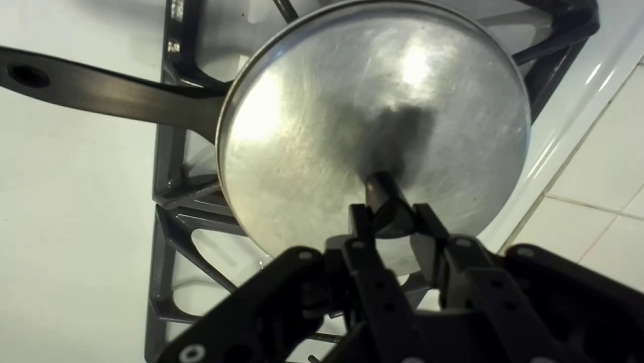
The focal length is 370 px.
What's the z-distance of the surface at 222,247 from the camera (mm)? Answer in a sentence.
The range from the camera to the surface at 222,247 is 336 mm.
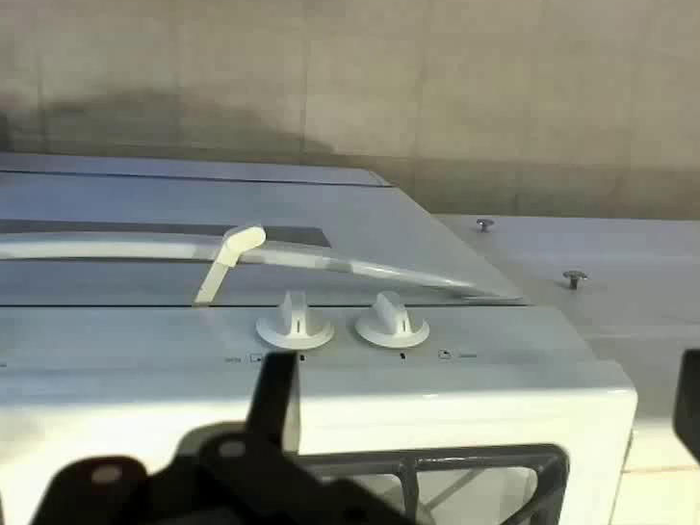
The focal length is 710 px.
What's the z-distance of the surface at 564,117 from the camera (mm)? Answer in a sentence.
The range from the camera to the surface at 564,117 is 1438 mm.
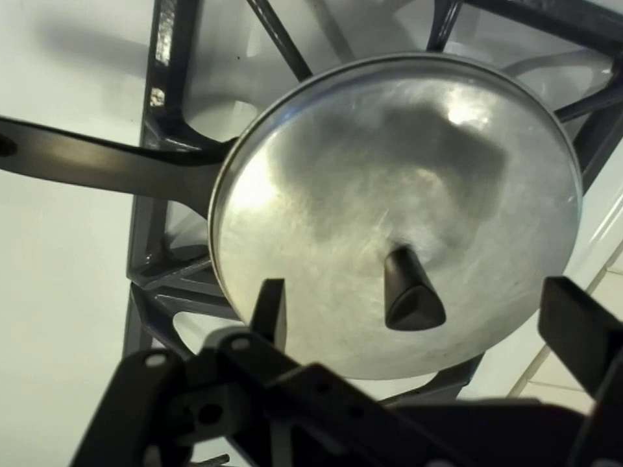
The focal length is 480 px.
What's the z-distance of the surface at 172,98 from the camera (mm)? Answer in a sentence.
The range from the camera to the surface at 172,98 is 252 mm.
